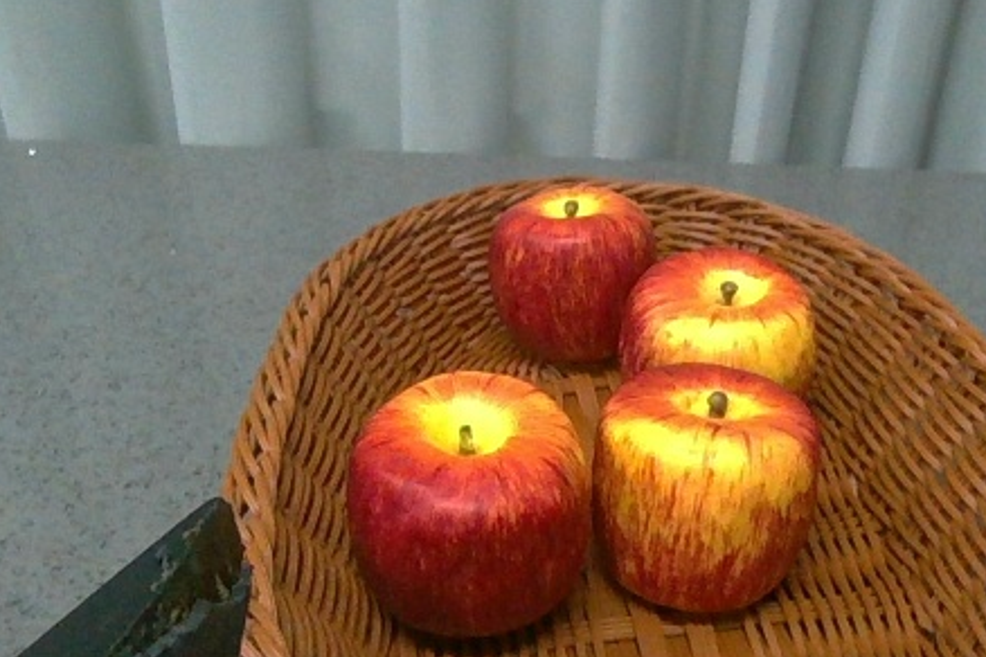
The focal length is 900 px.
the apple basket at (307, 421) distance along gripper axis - 150 mm.
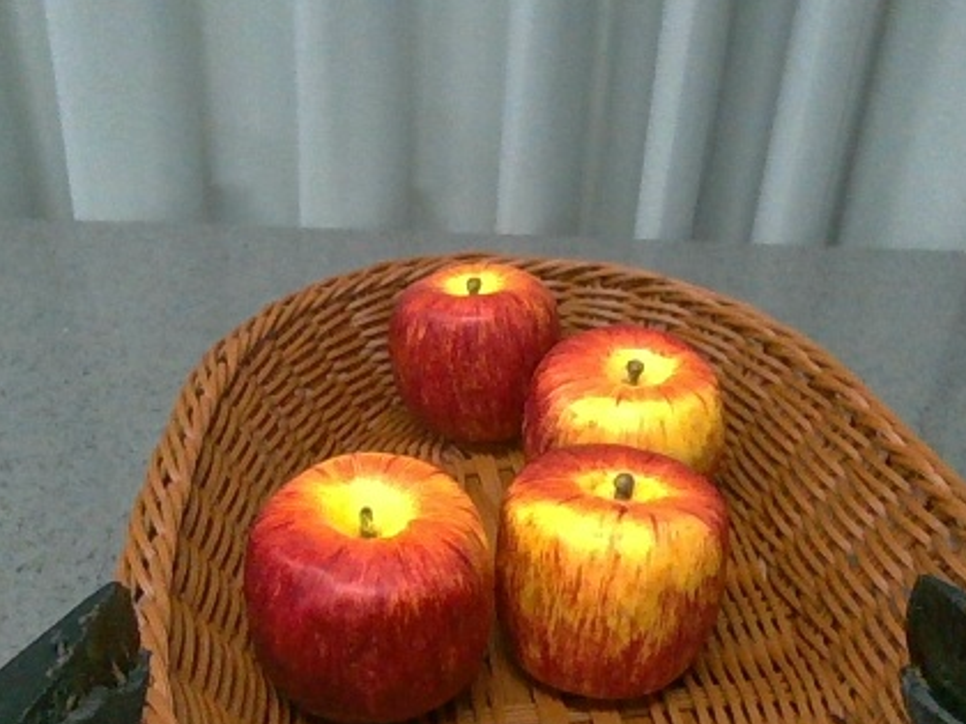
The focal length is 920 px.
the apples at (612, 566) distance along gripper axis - 109 mm.
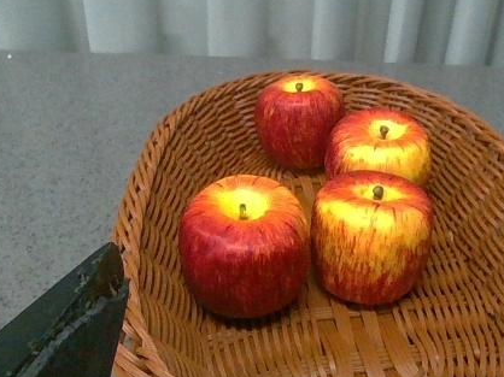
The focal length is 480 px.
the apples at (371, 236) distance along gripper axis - 108 mm.
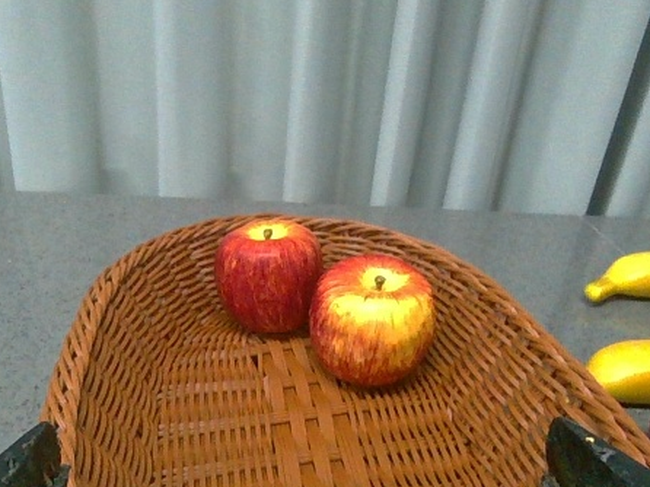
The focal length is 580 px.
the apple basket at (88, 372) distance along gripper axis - 141 mm.
